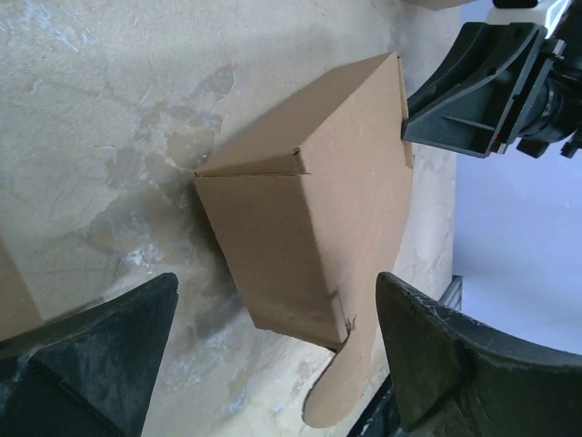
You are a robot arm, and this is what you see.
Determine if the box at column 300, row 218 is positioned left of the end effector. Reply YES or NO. NO
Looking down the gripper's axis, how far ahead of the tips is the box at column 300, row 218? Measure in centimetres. about 1.1 centimeters
